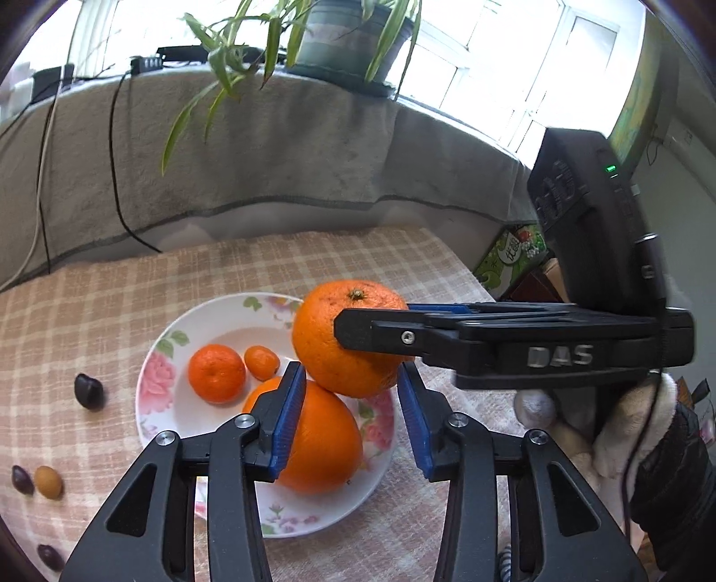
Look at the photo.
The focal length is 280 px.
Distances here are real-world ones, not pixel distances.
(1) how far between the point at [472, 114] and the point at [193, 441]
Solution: Around 176.2 cm, point to point.
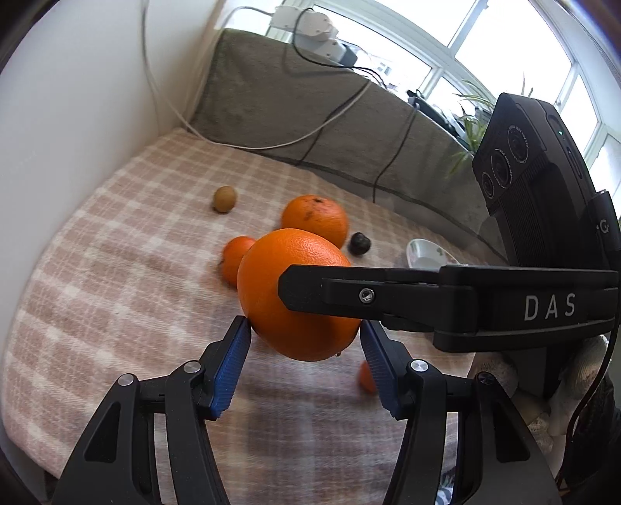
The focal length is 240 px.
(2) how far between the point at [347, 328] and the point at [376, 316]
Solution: Around 3.7 cm, point to point.
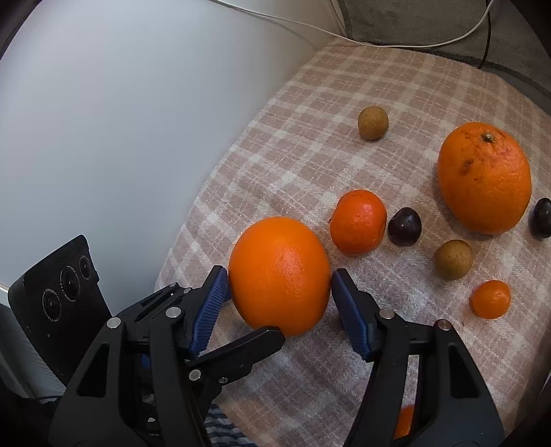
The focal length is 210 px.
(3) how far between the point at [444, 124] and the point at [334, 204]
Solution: Around 12.8 cm, point to point.
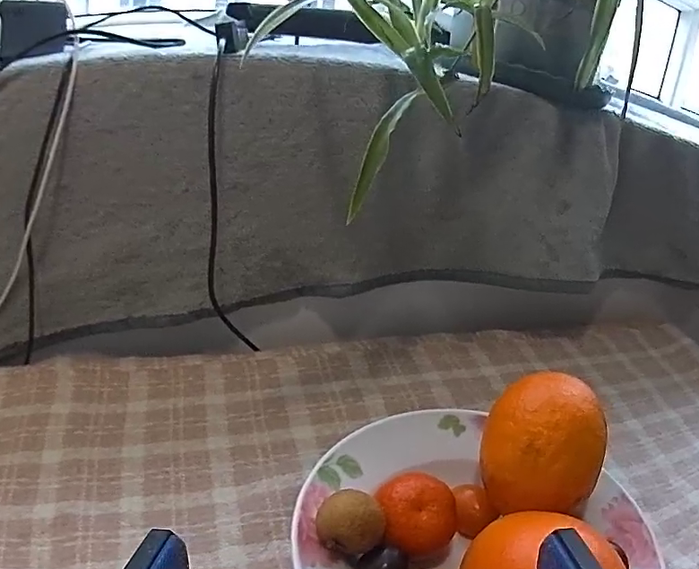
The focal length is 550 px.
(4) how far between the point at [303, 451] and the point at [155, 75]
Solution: Around 23.6 cm, point to point.
